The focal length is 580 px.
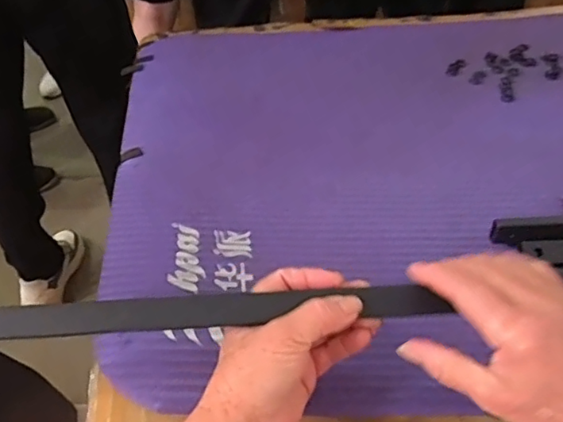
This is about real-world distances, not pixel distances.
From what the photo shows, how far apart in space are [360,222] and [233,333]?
23.3cm

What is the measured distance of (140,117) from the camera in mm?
650

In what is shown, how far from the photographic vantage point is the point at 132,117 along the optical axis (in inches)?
25.28

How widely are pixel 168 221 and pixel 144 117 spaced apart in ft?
0.624

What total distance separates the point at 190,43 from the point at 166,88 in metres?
0.137

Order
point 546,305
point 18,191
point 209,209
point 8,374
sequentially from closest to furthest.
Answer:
point 546,305, point 209,209, point 8,374, point 18,191

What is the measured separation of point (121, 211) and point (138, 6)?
45.75 inches

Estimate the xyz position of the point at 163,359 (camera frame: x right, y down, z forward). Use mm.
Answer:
(-85, 106, 399)

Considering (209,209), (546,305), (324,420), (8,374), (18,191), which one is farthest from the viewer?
(18,191)

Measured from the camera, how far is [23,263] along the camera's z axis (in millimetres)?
1174

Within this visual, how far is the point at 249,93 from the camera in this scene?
0.717 meters

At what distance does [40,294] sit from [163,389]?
969 millimetres

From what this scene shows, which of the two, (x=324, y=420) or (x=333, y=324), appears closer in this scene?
(x=333, y=324)

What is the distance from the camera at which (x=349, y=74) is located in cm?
73.1

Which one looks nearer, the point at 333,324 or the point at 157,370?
the point at 333,324

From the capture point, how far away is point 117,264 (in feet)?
1.544

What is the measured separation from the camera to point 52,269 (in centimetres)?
124.5

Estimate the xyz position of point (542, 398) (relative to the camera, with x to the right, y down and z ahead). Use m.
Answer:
(0.132, 0.098, 0.324)

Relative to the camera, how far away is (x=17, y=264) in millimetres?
1171

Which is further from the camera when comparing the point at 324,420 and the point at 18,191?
the point at 18,191

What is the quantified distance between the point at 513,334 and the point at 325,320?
98 mm

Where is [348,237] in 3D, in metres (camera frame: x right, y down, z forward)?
(0.056, 0.024, 0.536)

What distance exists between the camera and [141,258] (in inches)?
18.64
